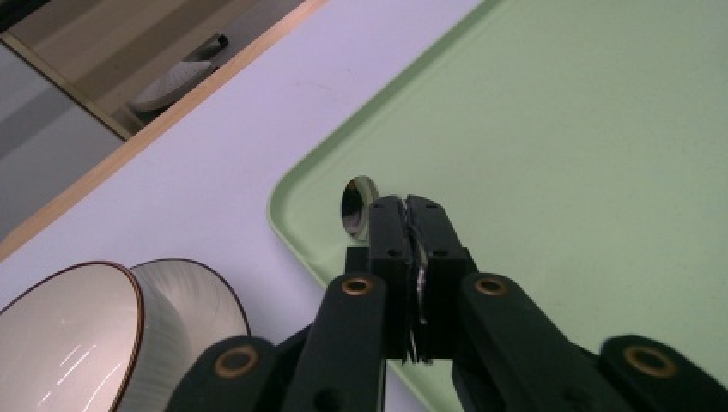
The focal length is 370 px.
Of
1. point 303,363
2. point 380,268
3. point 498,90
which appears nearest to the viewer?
point 303,363

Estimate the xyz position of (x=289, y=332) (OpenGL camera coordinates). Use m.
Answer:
(-0.041, -0.068, -0.202)

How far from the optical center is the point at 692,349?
13.8 centimetres

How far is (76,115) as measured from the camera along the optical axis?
1.128 meters

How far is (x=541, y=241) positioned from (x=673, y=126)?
9.3cm

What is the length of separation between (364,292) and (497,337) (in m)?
0.025

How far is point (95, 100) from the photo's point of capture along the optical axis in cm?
116.8

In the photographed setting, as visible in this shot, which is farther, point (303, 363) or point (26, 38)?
point (26, 38)

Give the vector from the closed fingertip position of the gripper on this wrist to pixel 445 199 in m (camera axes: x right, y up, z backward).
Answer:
(0.037, 0.011, -0.100)

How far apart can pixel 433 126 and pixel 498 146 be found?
0.157ft

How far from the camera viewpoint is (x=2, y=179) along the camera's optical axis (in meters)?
1.089

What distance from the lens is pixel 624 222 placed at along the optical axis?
0.562 feet

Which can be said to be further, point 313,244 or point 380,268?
point 313,244

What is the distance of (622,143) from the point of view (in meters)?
0.194

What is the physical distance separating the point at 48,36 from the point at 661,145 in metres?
1.406

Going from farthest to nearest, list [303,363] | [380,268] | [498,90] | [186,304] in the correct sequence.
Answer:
1. [498,90]
2. [186,304]
3. [380,268]
4. [303,363]

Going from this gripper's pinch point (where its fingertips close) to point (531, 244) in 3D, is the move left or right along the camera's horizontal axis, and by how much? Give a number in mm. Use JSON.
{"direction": "right", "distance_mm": 72}

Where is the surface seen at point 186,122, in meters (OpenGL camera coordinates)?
(-0.183, 0.086, -0.380)

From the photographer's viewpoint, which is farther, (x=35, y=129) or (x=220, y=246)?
(x=35, y=129)

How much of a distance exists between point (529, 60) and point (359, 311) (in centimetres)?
24.8

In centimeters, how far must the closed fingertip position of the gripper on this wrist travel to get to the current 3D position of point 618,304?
10.9

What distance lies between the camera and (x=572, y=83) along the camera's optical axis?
0.228 meters

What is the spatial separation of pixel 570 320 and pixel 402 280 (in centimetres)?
11.4

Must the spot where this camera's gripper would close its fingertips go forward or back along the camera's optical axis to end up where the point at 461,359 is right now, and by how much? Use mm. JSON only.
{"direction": "back", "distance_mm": 36}

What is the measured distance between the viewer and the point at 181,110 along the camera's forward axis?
44.5 centimetres

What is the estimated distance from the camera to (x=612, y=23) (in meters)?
0.245

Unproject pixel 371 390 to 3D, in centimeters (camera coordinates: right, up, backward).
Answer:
(0.1, -2.5, -5.0)
